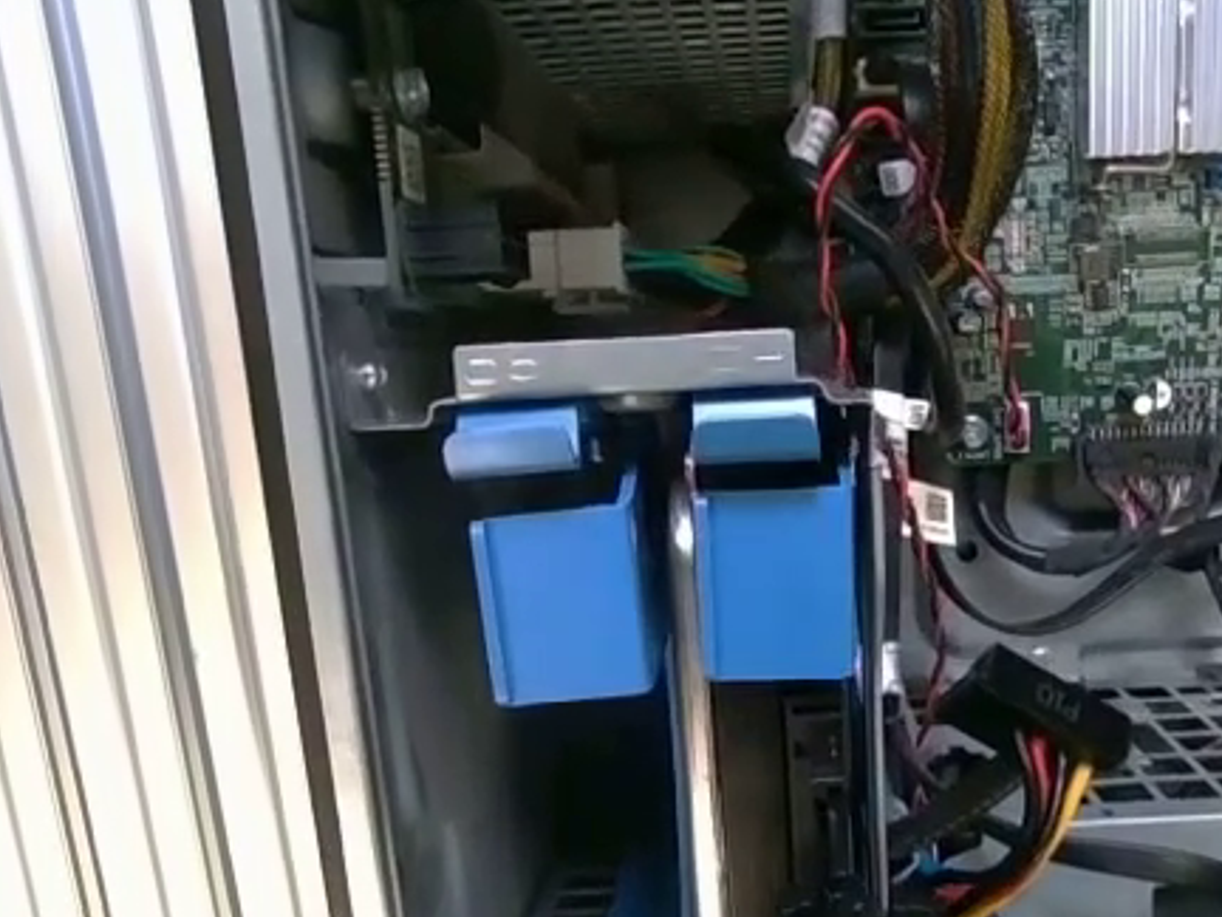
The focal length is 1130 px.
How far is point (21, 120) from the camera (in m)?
0.28
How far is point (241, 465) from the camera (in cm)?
29.8
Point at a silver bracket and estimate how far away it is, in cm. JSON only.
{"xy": [618, 366], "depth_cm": 14.4}
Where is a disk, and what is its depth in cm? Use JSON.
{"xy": [773, 575], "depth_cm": 15.2}
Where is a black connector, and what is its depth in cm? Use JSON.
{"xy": [1033, 717], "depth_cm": 15.5}
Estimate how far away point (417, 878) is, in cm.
16.9
